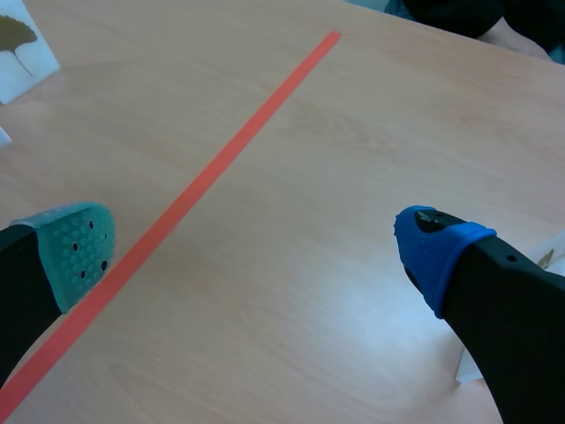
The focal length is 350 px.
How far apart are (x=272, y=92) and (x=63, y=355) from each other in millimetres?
370

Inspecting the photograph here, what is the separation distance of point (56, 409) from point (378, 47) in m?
0.570

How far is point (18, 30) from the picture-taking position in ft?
1.342

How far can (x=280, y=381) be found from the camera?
0.272 meters

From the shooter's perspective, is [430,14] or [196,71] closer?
[196,71]

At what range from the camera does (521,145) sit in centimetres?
41.6

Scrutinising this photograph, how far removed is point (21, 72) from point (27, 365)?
0.363 meters

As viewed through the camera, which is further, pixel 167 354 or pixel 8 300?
pixel 167 354

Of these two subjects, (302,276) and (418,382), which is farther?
(302,276)

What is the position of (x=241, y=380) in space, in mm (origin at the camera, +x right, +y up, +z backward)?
(-37, -134, -271)

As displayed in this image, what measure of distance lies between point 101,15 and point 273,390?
615mm

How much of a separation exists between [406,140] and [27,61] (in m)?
0.486

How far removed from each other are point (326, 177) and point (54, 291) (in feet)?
1.039

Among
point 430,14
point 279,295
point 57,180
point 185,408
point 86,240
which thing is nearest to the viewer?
point 86,240

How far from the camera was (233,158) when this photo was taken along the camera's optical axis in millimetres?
396

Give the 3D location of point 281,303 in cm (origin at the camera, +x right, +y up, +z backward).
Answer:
(-0.6, -8.2, -30.6)

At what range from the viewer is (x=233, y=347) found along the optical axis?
28.5 cm

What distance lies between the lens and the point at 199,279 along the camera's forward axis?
1.038 ft

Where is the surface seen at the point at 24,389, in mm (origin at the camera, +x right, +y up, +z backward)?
(-204, -138, -263)

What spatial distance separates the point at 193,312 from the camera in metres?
0.300

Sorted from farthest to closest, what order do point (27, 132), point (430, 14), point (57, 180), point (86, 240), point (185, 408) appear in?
1. point (430, 14)
2. point (27, 132)
3. point (57, 180)
4. point (185, 408)
5. point (86, 240)

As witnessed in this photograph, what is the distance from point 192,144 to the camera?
1.335ft

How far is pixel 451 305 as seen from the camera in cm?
9.4
